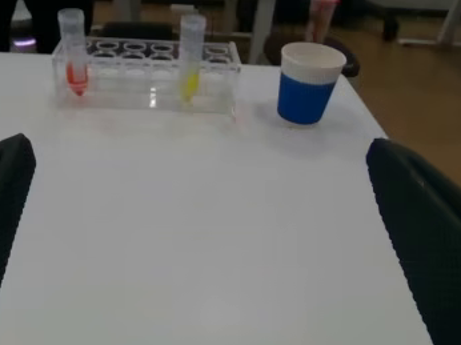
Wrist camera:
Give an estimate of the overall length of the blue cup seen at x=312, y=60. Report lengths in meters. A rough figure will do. ~0.11 m
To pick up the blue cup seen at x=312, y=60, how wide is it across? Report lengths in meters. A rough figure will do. ~0.06 m
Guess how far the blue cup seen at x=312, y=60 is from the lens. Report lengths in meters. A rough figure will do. ~0.56 m
